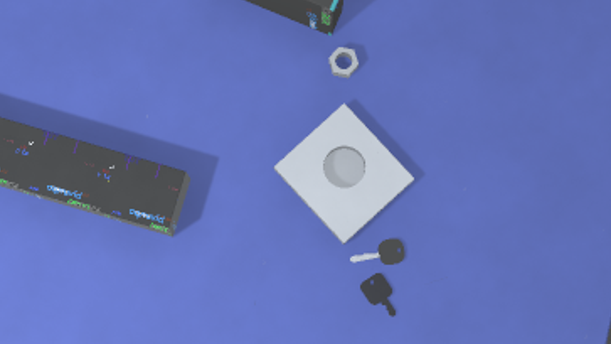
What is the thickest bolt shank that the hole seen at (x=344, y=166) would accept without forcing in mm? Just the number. 41
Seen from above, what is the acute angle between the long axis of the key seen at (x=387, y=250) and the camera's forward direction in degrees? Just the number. 78
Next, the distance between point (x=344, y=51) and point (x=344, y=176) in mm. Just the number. 122
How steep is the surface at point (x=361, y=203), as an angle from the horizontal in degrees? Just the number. 0
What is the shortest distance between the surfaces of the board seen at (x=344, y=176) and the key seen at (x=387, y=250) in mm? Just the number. 14
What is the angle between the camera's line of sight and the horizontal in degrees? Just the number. 81
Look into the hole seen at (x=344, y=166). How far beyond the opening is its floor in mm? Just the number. 14
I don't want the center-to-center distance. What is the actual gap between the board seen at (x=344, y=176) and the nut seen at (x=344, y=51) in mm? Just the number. 28
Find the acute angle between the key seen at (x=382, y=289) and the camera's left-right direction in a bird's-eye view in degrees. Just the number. 57
